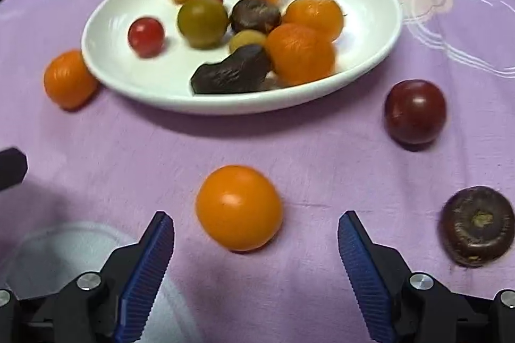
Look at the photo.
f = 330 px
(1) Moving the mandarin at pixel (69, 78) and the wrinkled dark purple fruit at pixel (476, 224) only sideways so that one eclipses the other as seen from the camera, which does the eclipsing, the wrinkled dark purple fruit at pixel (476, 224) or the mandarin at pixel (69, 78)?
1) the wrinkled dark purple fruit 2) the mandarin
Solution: 1
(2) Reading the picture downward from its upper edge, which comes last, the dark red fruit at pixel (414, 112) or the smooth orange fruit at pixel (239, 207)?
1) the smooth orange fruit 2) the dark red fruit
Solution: 1
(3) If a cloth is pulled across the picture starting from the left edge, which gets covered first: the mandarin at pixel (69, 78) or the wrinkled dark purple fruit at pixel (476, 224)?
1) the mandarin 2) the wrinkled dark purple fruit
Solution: 1
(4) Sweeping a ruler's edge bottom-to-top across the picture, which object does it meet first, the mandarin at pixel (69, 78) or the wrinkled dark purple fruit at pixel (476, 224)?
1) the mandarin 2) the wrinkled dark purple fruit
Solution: 2
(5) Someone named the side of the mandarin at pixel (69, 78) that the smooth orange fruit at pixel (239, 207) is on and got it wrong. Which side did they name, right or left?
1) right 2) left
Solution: 2
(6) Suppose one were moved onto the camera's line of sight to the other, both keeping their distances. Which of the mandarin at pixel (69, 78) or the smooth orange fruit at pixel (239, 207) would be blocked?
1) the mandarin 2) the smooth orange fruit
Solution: 1
